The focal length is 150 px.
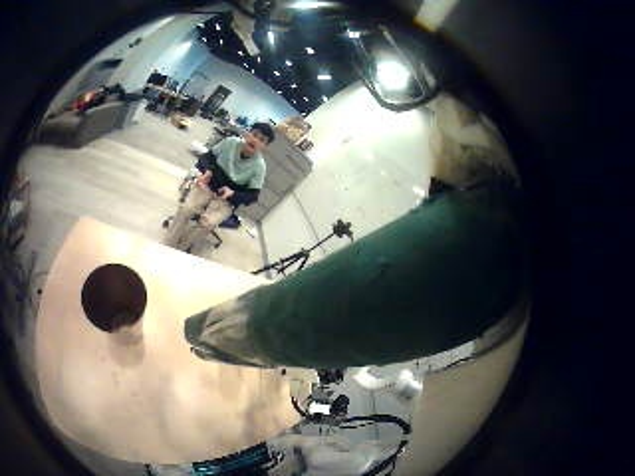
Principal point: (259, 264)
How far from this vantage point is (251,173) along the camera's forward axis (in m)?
1.09

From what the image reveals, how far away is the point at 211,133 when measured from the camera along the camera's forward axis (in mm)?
3322

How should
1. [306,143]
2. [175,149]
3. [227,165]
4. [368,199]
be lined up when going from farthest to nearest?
[175,149] > [306,143] > [368,199] > [227,165]

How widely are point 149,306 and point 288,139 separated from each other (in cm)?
222.5

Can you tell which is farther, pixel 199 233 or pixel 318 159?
pixel 318 159

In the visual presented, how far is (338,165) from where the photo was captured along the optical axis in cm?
159.3

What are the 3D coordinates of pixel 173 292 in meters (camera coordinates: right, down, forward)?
(-0.306, 0.099, 0.464)

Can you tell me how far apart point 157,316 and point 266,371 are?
47.6 centimetres

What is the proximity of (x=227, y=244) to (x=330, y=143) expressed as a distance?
227.4cm

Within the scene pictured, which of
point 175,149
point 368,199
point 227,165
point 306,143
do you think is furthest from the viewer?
point 175,149

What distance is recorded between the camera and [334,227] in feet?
3.15

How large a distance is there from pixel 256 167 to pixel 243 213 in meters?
1.40

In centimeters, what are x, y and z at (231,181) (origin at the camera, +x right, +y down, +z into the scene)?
(-25.6, -69.4, 113.2)

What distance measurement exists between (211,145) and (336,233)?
366.7cm

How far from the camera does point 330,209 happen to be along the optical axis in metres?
1.54

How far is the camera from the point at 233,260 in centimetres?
177.9

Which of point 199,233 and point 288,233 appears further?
point 288,233

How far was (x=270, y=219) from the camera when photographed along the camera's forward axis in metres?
2.39

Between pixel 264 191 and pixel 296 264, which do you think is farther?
pixel 264 191

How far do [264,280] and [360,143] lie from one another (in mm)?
2192

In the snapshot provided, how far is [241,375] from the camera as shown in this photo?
0.46m

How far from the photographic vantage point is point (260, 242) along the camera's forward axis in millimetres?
2373

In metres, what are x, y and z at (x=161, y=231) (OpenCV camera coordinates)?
(-1.014, -0.335, 1.311)
